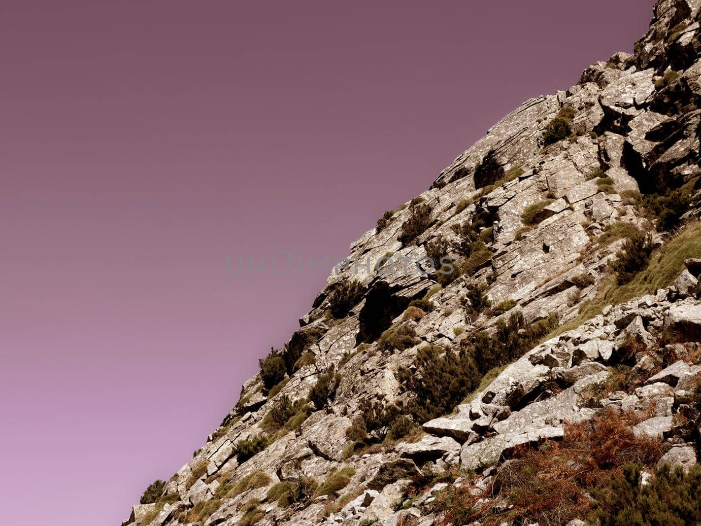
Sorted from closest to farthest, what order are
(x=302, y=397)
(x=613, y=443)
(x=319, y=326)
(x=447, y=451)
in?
(x=613, y=443) → (x=447, y=451) → (x=302, y=397) → (x=319, y=326)

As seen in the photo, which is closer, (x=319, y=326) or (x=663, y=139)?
(x=663, y=139)

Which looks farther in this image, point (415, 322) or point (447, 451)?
point (415, 322)

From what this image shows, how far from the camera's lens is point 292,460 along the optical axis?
22.9 meters

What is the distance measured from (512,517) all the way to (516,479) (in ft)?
2.89

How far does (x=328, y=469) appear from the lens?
2054 centimetres

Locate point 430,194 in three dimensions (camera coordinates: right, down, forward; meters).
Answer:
(7.59, -6.46, 44.12)

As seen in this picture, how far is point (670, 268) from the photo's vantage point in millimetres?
15196

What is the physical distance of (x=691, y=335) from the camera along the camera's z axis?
1045 cm

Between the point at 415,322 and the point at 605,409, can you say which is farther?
the point at 415,322

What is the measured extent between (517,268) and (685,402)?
1758 cm

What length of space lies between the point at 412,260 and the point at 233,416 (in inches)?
772

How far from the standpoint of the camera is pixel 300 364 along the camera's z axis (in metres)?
34.6

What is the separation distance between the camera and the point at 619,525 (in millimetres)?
6755

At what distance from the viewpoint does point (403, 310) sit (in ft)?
97.7

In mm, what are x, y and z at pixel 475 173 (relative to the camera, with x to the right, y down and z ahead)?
(10980, -7847, 40957)

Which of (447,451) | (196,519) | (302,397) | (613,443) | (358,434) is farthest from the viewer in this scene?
(302,397)

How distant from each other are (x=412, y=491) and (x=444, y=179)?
120 feet

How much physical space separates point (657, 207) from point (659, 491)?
2053 cm

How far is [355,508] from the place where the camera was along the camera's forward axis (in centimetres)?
1274

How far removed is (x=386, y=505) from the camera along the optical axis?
11.9m

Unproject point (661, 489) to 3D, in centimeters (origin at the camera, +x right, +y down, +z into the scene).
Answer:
(457, 333, 691)

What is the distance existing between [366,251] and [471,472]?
32407mm
